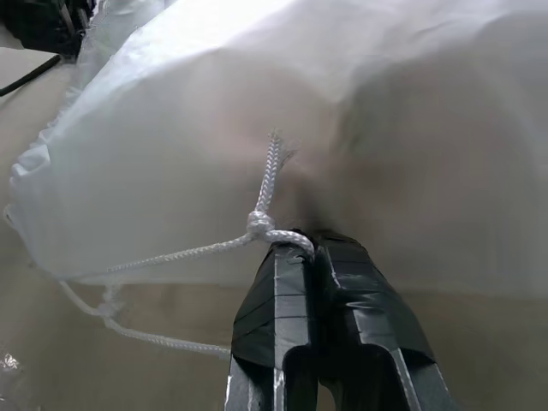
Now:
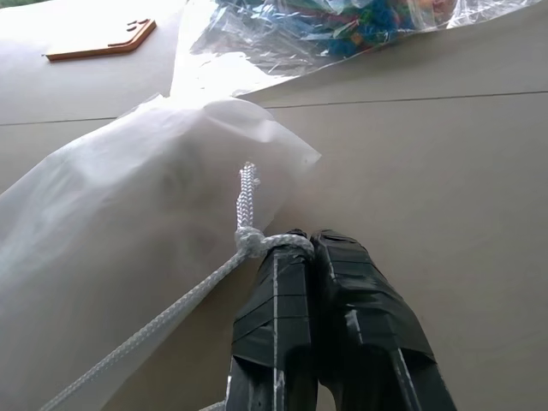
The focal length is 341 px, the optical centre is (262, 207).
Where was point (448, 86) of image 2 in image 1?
out of view
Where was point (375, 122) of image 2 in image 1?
out of view
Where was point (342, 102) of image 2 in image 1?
out of view
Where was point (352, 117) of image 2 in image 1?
out of view
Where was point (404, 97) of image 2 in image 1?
out of view
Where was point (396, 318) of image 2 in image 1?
on the gripper
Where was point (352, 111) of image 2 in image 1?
out of view
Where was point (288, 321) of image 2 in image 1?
on the gripper
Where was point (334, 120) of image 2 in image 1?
out of view
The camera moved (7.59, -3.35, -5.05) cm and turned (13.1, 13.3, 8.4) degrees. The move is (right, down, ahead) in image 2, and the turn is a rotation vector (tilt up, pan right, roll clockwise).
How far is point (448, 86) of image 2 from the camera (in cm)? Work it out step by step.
Match in image 1: out of view, so can't triangulate
Depth by eye ≈ 22.1 cm
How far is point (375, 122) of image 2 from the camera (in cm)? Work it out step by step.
Match in image 1: out of view, so can't triangulate
Depth by eye ≈ 21.5 cm
